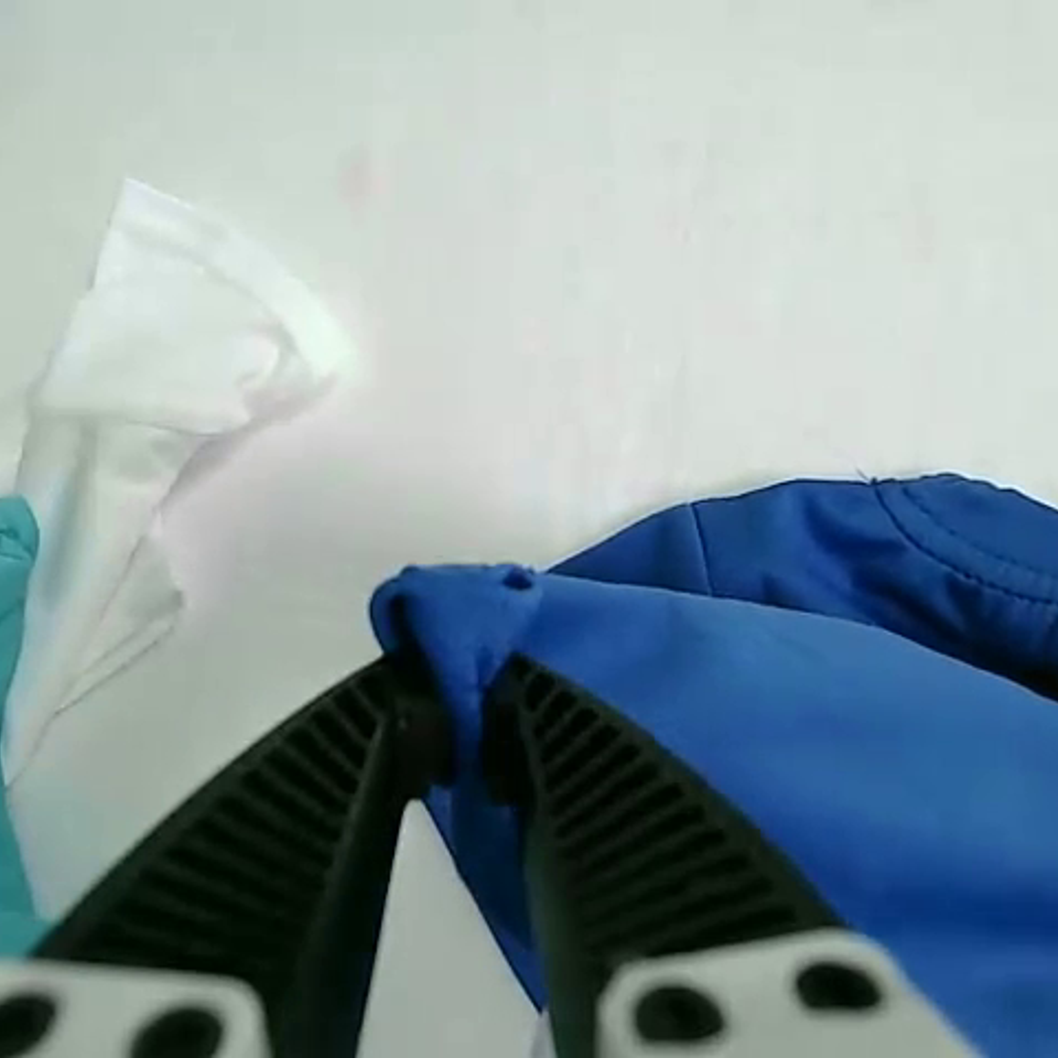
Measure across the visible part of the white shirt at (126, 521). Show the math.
Real size: about 18.7 cm
Opposite edges: (9, 787), (251, 241)
Size in pixels = sqrt((251 - 9)^2 + (787 - 241)^2) = 597 px
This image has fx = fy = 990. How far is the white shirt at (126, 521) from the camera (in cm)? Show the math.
Depth = focal length * real size / size in pixels = 990 * 18.7 / 597 = 31.0 cm
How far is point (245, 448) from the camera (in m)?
0.316
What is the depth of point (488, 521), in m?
0.290
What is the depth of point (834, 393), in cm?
28.2
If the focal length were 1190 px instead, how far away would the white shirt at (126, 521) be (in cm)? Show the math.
Depth = focal length * real size / size in pixels = 1190 * 18.7 / 597 = 37.3 cm
